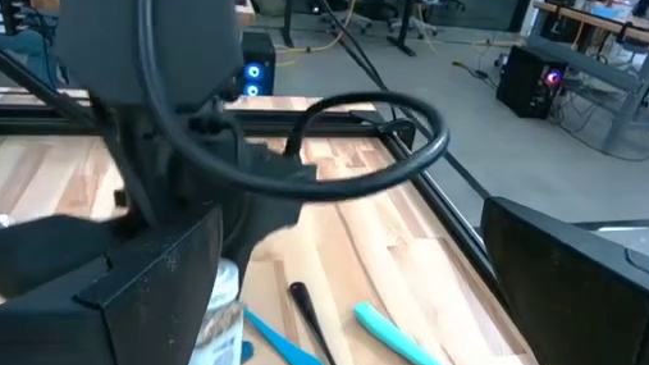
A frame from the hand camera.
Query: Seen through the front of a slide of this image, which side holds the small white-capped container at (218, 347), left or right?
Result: left
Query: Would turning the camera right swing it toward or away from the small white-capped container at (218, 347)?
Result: away from
